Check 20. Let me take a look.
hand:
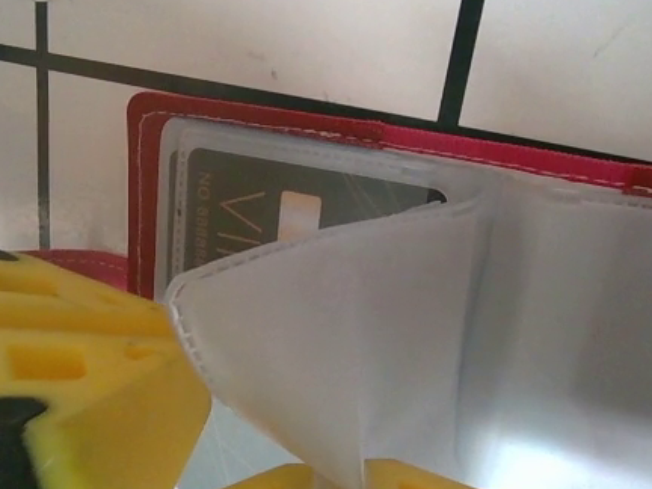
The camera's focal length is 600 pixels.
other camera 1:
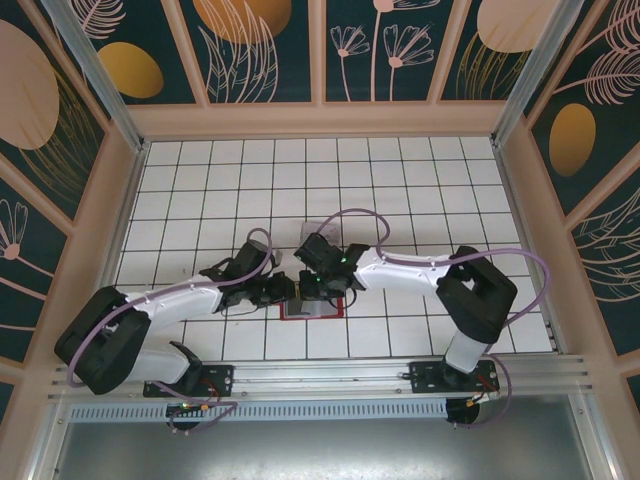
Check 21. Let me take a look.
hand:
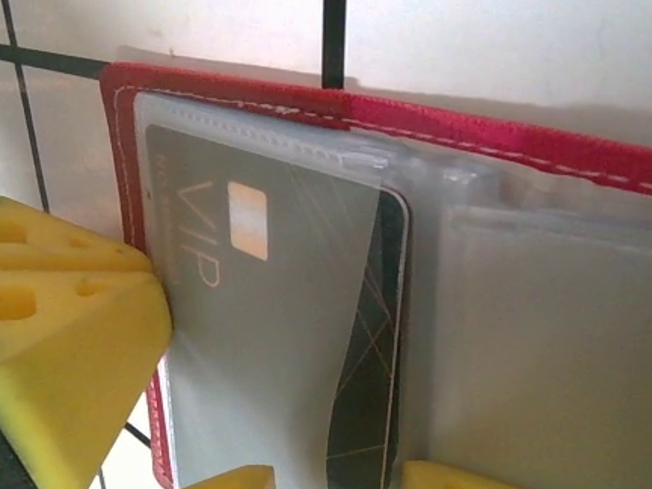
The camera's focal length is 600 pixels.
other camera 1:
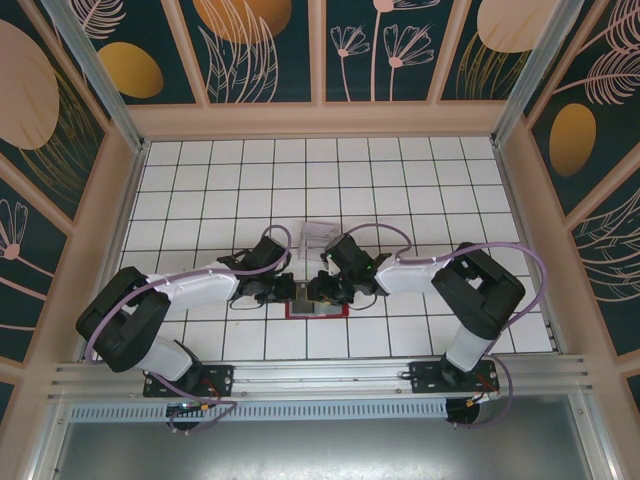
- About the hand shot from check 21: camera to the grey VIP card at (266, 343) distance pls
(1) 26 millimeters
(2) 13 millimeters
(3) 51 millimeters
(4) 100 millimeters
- 4
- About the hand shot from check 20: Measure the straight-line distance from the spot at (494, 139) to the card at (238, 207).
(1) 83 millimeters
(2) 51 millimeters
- 2
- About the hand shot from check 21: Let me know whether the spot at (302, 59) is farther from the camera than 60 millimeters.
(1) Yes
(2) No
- 1
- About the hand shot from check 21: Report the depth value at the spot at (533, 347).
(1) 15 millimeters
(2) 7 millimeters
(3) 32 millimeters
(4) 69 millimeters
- 4
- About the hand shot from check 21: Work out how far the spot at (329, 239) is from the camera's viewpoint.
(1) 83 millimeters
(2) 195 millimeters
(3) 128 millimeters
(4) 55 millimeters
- 1
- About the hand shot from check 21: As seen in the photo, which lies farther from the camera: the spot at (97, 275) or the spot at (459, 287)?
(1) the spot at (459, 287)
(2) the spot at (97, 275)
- 2
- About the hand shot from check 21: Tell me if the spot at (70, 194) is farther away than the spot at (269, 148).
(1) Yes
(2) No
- 1
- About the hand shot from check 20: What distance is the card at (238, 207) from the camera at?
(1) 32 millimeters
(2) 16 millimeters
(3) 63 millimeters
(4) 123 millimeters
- 4
